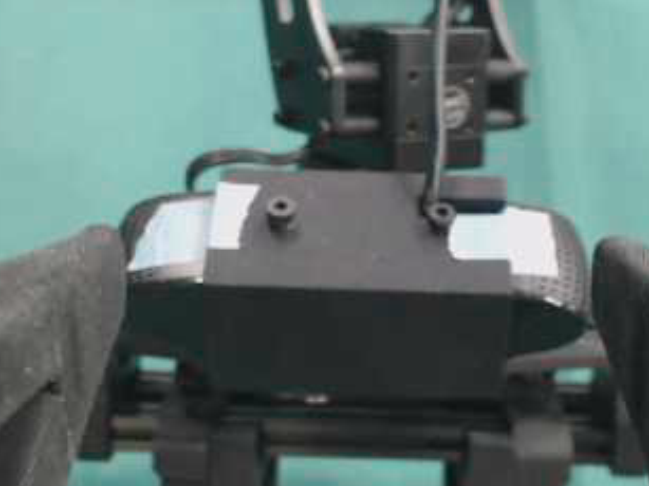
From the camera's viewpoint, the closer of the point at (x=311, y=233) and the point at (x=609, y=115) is the point at (x=311, y=233).
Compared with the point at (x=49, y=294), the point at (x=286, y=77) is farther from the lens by 0.188 m.
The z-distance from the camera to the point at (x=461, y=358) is 0.252 m.
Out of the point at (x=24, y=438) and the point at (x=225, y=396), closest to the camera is the point at (x=24, y=438).
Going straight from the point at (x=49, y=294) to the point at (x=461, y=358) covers 0.131 m.
